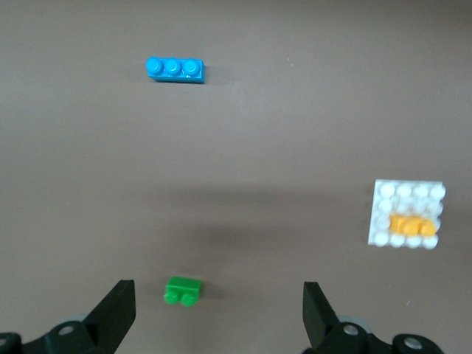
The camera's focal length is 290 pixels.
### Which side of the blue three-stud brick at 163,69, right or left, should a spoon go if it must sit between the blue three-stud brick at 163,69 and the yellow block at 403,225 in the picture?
right

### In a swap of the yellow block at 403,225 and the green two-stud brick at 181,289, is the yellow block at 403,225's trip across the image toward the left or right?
left

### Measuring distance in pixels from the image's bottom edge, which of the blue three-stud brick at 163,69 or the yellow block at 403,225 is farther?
the blue three-stud brick

